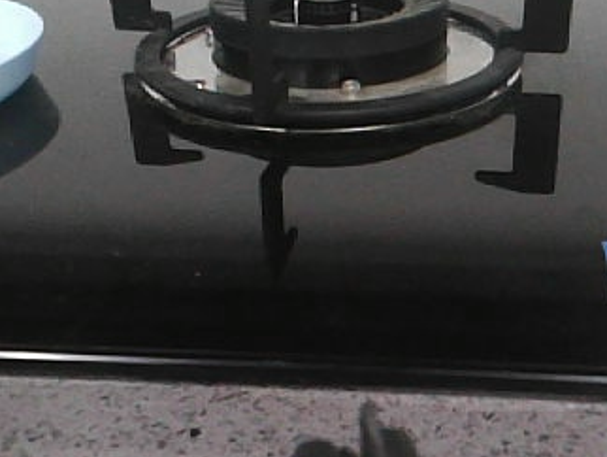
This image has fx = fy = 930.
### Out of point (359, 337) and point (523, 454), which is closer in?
point (523, 454)

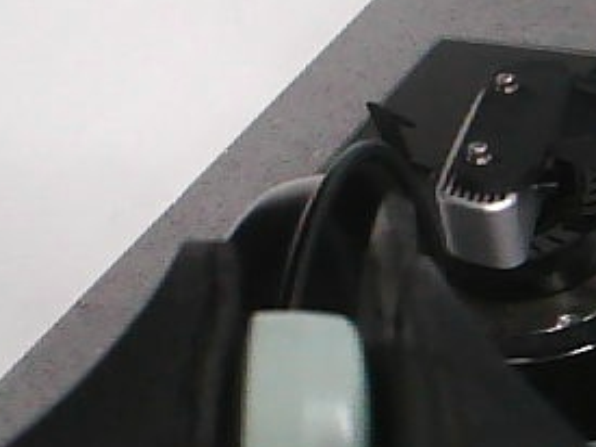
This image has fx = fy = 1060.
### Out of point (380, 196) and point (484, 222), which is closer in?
point (380, 196)

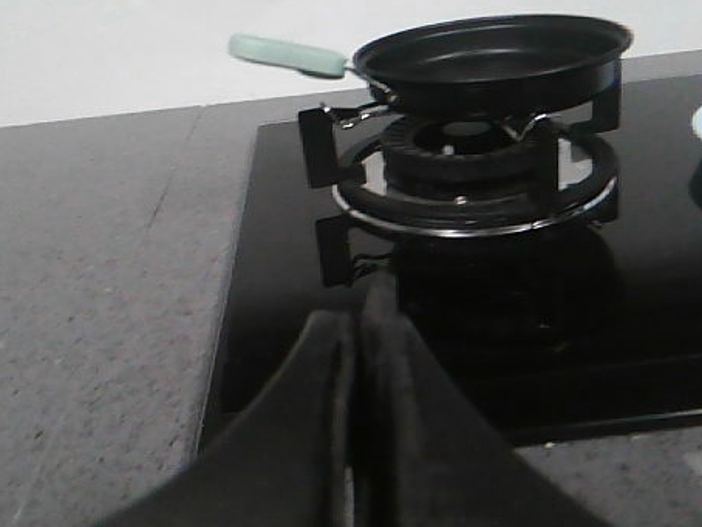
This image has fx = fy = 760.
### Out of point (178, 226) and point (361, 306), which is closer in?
point (361, 306)

